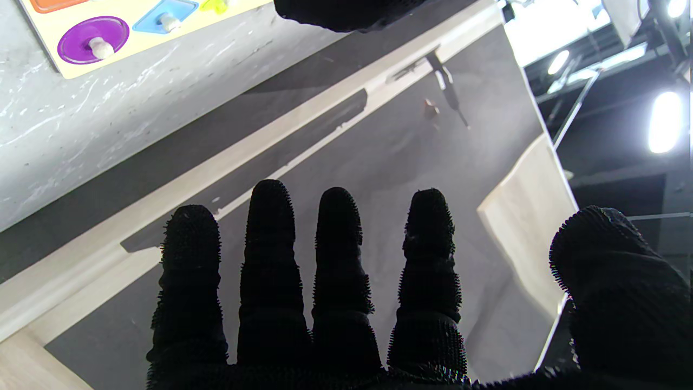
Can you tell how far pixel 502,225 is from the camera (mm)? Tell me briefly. About 974 millimetres from the camera.
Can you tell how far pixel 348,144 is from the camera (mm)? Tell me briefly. About 689 millimetres from the camera.
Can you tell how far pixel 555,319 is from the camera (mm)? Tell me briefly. About 1113 millimetres from the camera.
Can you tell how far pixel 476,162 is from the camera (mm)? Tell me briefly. About 921 millimetres from the camera.
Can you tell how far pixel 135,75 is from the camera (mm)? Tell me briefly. About 286 millimetres from the camera.
